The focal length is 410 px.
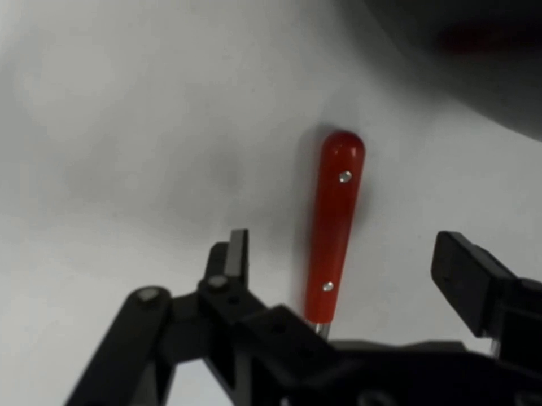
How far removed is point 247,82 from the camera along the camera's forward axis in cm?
15.7

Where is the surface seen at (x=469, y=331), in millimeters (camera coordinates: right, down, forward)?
(103, 67, 218)

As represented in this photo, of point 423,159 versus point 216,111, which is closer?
point 216,111

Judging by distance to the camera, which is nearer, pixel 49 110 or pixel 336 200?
pixel 49 110

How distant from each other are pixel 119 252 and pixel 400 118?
0.129 m

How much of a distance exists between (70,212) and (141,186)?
1.16 inches

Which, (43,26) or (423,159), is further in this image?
(423,159)

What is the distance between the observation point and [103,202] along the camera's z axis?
0.163m

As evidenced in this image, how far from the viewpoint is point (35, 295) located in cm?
17.1

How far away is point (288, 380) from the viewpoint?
8.1cm

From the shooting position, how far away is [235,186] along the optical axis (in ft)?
0.558

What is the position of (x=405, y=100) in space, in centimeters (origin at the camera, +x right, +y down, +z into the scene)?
(5.5, -4.2, 17.0)

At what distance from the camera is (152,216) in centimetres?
16.8

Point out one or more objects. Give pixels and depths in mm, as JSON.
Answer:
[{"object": "spoon", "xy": [334, 225], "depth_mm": 175}]

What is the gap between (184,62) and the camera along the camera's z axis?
150mm

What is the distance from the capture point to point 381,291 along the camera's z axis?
0.658 feet

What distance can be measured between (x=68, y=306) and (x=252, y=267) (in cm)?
8.0

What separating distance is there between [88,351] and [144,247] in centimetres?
5.8
